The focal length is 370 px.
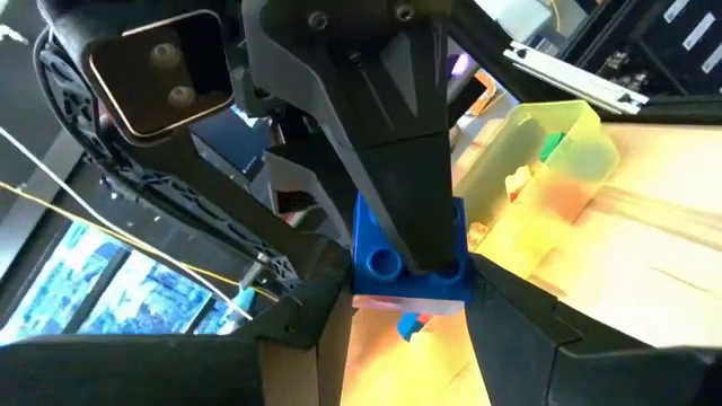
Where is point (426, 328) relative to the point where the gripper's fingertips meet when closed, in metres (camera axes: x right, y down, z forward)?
(0.045, 0.089, 0.213)

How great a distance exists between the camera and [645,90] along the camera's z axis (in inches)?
17.66

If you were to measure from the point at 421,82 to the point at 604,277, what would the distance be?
0.856 ft

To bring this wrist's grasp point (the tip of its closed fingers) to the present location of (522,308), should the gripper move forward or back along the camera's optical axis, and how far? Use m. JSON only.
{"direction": "back", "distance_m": 0.041}

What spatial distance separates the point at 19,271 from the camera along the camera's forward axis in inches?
106.39

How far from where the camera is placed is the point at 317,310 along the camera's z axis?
6.9 centimetres

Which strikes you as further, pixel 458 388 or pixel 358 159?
pixel 458 388

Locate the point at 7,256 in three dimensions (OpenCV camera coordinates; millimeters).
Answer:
(-2482, 346, 2514)

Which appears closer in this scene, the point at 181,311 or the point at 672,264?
the point at 672,264

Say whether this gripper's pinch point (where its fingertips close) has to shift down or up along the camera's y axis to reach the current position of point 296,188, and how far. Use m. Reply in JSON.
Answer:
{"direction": "up", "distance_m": 0.027}

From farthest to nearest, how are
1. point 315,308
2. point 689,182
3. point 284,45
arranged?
point 689,182
point 284,45
point 315,308

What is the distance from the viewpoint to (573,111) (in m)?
0.335

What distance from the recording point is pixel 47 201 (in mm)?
2458

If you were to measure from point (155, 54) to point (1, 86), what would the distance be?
2769 millimetres

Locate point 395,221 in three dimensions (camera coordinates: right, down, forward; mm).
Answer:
(8, 4, 94)

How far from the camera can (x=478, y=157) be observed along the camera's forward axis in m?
0.448

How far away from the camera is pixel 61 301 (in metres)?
2.831

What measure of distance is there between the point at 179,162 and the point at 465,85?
53.5 cm

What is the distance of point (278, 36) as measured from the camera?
9.4 cm

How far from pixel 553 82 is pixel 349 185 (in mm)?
364

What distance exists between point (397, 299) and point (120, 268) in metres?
3.530

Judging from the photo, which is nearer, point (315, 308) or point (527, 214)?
point (315, 308)

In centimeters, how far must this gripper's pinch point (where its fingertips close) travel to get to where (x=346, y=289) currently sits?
2.7

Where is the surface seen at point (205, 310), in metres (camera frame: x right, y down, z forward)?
(-1.392, 0.913, 3.192)

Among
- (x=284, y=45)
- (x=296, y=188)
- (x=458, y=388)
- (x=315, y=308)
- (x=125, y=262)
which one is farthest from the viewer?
(x=125, y=262)

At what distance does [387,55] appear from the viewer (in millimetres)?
106

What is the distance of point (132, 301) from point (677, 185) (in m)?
3.591
